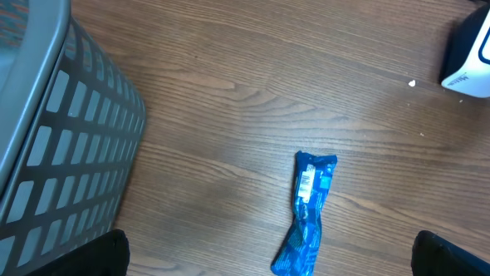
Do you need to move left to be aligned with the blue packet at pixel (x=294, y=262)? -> No.
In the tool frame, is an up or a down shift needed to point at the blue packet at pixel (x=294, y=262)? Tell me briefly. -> It's down.
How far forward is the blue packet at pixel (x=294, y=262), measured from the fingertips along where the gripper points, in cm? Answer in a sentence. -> The blue packet at pixel (x=294, y=262) lies ahead of the gripper tips, along the gripper axis, by 20.3 cm.
